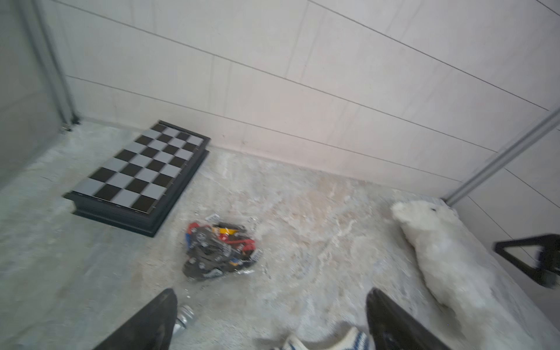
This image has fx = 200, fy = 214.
depth from camera for the spot at pixel (406, 188)
Answer in m.
=> 0.700
Please tell me the depth of the spot at pixel (123, 139) as seen from the camera. Answer in m.
=> 0.439
If you measured straight from the spot at pixel (123, 139) to the spot at pixel (406, 188) with a ruler, what would you get in m?
=> 0.863
What distance separates the spot at pixel (247, 177) from the camera in m?
=> 0.477
Give the depth of the spot at pixel (213, 283) relative to the camera. Answer in m.
=> 0.294
